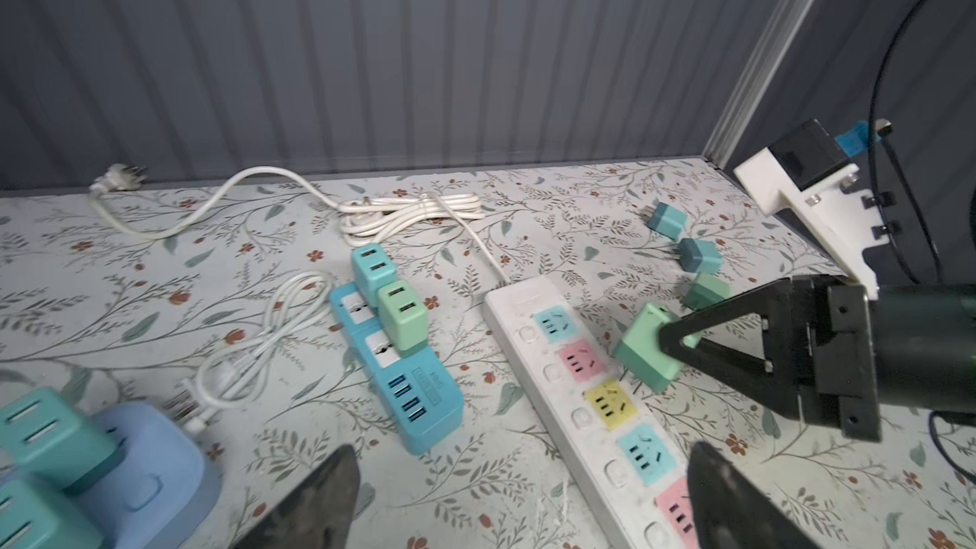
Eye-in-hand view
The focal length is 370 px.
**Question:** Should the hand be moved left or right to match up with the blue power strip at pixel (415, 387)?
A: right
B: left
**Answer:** B

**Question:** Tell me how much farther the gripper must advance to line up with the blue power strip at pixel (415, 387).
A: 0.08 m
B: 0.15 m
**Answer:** B

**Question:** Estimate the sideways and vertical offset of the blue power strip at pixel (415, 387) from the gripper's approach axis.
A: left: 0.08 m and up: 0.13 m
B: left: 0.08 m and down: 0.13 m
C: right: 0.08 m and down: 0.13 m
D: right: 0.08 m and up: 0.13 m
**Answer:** B

